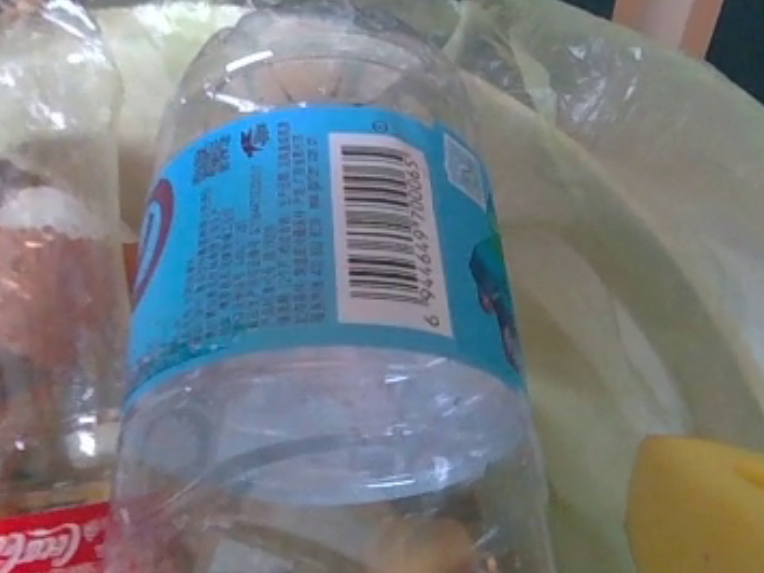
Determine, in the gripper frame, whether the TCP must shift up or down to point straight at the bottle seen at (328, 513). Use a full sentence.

To aim directly at the bottle seen at (328, 513), the end effector must shift, in its own frame, down.

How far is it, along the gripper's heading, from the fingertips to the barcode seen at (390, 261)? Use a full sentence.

The forward offset of the barcode seen at (390, 261) from the gripper's fingertips along the gripper's pointing direction is 4.6 cm.

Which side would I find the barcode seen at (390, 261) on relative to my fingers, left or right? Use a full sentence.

With the gripper as reference, the barcode seen at (390, 261) sits to the right.

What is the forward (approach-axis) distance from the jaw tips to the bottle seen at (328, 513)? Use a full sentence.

Only counting the approach direction, the bottle seen at (328, 513) is forward of the fingertip plane by 1.7 cm.

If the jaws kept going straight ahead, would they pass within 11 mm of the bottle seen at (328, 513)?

No

